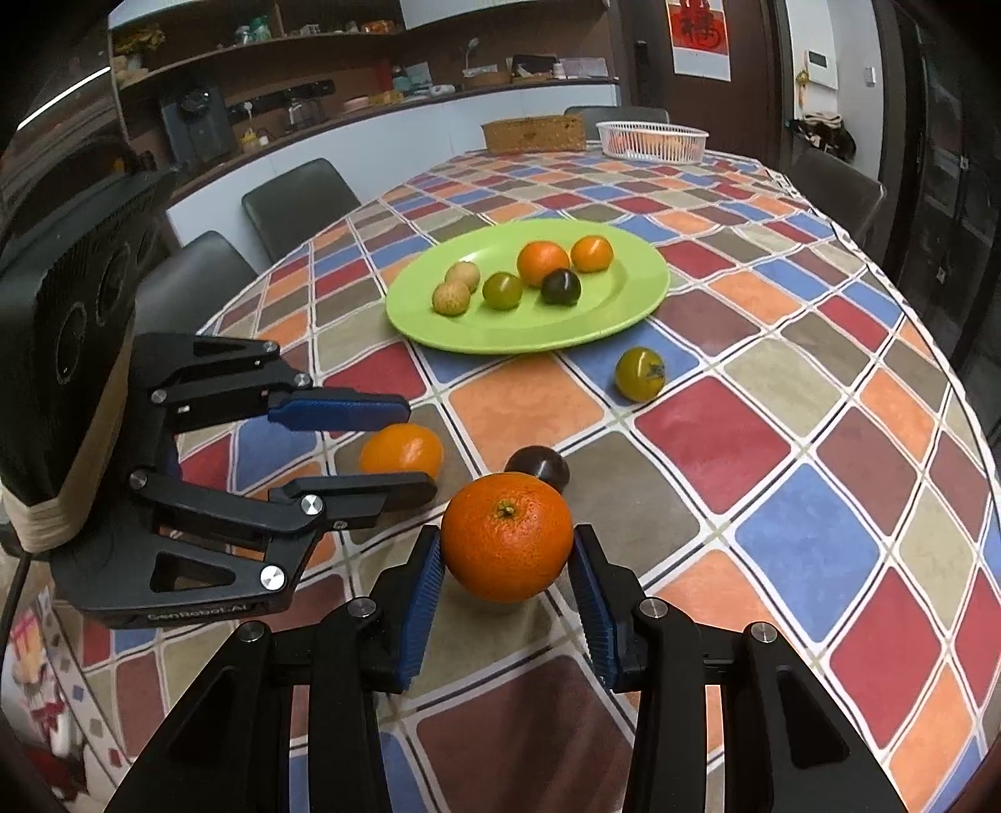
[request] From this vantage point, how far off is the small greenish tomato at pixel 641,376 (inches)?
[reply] Roughly 7.2 in.
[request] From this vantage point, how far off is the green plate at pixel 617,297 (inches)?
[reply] Roughly 9.6 in.
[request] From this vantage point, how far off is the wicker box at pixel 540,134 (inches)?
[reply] Roughly 29.0 in.
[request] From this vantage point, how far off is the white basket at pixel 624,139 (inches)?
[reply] Roughly 24.8 in.
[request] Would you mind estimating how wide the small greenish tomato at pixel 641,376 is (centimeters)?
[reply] Roughly 2.6 cm.
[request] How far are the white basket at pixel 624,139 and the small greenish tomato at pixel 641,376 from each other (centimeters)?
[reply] Roughly 77.3 cm.
